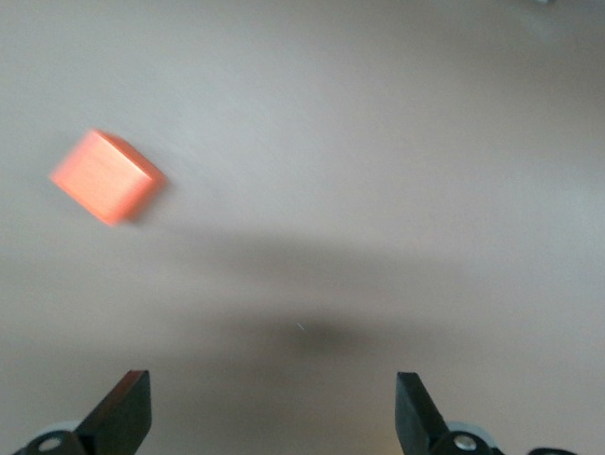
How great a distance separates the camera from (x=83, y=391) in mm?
366

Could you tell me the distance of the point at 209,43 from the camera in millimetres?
343

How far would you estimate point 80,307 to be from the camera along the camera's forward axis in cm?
35.7

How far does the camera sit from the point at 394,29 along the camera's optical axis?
1.171 ft

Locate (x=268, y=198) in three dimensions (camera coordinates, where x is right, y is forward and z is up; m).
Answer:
(-0.029, 0.362, 0.025)

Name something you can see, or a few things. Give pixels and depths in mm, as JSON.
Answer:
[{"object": "orange-red cube", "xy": [107, 176], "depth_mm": 302}]

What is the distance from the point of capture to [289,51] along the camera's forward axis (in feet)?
1.149

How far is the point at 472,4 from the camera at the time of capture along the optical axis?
36.1cm

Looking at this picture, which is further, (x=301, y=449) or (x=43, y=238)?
(x=301, y=449)

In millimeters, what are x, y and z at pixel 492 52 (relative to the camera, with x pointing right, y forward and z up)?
(168, 367, 155)

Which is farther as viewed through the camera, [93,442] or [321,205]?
[321,205]

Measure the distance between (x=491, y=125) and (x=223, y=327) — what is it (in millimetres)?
300

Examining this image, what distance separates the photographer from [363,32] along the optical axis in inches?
13.96

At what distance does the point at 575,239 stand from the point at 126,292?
41.5 centimetres

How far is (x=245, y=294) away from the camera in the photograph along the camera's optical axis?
36.9 cm

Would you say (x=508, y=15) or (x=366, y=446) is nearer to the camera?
(x=508, y=15)

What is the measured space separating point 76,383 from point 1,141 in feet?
0.703

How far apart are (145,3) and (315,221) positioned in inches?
8.98
